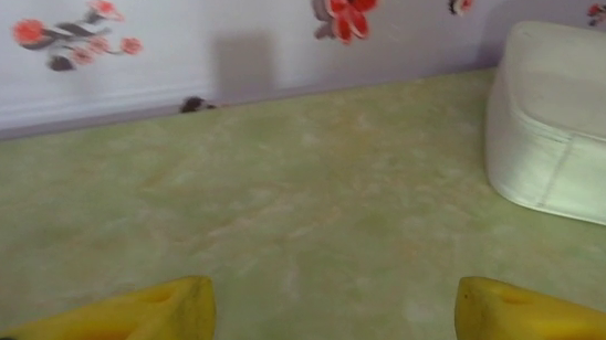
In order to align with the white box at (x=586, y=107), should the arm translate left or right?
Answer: Right, I think.
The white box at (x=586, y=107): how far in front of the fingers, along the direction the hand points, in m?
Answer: Around 0.283 m forward.
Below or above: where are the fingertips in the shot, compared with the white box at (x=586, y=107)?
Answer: In the shot, the fingertips are below the white box at (x=586, y=107).
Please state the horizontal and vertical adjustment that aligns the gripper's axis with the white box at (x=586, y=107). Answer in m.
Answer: Move the gripper 0.222 m right and 0.093 m down.
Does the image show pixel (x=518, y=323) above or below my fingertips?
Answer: In the image, pixel (x=518, y=323) is below the fingertips.
